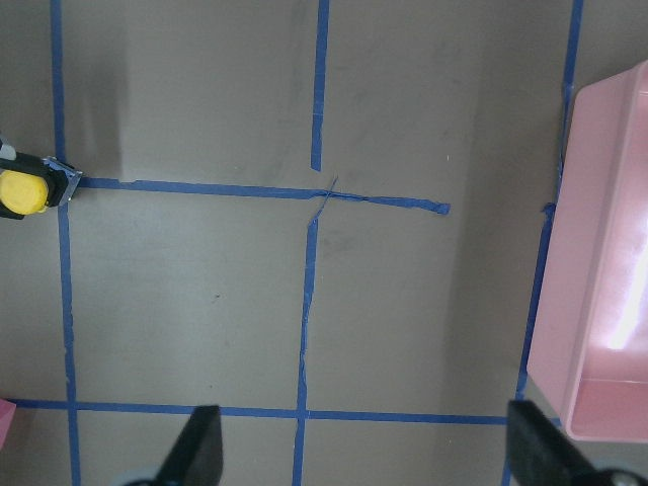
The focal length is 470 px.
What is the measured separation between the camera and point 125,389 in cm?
49.2

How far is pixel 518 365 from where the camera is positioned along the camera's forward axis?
50.0cm

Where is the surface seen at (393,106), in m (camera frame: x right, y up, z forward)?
(0.064, 0.130, 0.444)

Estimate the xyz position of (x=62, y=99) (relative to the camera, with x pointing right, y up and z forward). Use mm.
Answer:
(-243, 134, 433)

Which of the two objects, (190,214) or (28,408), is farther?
(28,408)

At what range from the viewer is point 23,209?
0.38 m

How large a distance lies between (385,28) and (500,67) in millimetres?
114

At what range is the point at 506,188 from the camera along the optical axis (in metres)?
0.46

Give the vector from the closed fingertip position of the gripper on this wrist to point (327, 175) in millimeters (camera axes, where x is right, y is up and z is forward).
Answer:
(-10, 124, 294)

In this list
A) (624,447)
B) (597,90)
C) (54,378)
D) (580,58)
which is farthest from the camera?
(624,447)

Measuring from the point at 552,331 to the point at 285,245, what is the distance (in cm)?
27.0

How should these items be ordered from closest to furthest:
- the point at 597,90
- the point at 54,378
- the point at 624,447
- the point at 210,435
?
1. the point at 210,435
2. the point at 597,90
3. the point at 54,378
4. the point at 624,447

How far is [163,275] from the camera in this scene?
18.47 inches

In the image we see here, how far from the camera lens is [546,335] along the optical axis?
0.46m

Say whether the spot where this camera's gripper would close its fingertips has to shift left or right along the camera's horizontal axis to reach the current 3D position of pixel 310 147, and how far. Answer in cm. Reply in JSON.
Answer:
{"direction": "left", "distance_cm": 2.6}

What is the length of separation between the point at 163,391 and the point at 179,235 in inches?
6.64

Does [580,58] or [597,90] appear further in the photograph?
[580,58]

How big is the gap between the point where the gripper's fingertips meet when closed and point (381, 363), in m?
0.34

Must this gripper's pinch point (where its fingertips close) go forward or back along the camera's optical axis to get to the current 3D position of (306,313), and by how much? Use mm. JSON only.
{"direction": "forward", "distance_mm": 321}

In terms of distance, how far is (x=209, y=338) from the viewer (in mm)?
484

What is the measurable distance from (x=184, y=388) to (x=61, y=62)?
0.34 m

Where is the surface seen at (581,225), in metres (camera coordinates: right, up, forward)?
(0.226, 0.017, 0.413)

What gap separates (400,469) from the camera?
52.0cm

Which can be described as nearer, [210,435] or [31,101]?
[210,435]

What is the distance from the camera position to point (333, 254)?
0.47m

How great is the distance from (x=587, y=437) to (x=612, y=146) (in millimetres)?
250

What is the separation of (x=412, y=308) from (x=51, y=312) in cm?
36.7
